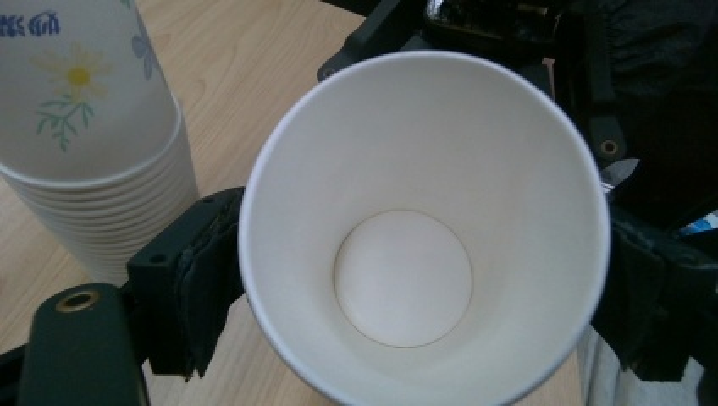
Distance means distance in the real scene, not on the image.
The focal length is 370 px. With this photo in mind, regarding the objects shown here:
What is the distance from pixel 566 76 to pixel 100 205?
0.19 meters

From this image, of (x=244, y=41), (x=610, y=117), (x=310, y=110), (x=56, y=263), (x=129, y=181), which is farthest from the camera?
(x=244, y=41)

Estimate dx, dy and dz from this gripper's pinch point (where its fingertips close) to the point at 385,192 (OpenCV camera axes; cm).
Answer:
(-0.2, -0.5, -0.5)

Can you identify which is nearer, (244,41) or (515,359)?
(515,359)

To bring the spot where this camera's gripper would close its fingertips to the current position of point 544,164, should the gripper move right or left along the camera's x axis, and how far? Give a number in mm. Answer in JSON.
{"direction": "right", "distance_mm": 29}

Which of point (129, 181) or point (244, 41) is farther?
point (244, 41)

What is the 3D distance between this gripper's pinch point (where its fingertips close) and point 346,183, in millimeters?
16

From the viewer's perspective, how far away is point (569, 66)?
136 millimetres

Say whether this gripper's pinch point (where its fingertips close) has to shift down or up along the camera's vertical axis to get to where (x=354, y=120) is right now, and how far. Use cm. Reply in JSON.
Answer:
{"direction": "up", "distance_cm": 2.4}

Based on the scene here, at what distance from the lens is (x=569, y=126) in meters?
0.07

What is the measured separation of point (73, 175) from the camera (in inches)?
5.43

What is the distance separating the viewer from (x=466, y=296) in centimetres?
10.4

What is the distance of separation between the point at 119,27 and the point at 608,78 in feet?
0.55

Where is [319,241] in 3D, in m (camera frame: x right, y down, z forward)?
(-0.010, 0.010, 0.097)

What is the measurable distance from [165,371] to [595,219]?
0.09 m

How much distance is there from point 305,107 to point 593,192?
6.3 cm

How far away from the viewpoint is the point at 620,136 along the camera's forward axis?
0.410 feet

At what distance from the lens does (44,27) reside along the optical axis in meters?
0.10

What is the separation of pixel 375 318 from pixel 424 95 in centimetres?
6.3

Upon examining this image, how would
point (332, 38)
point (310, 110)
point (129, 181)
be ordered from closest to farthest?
point (310, 110)
point (129, 181)
point (332, 38)

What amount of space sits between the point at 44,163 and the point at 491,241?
0.507ft

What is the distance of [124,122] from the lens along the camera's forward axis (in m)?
0.14

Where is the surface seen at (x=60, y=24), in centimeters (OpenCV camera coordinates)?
(-8.7, -5.2, 10.6)

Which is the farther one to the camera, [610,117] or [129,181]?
[129,181]

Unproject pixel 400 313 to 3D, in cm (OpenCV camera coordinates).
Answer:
(1.2, 3.1, 10.5)

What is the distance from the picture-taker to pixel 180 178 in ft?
0.58

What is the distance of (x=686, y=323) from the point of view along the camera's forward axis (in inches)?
2.64
